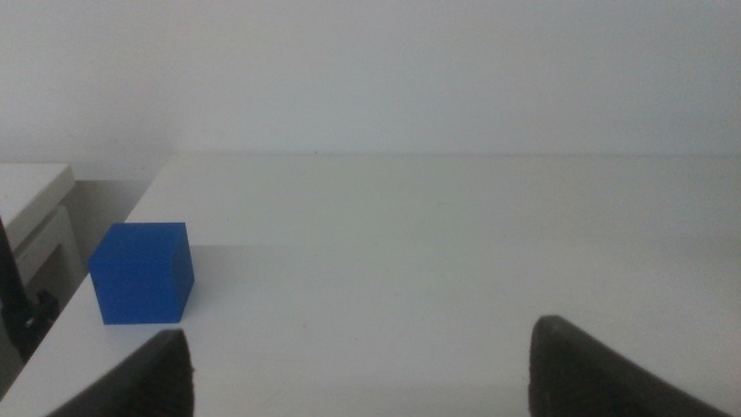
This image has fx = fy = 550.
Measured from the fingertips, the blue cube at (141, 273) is 28.3 cm away.
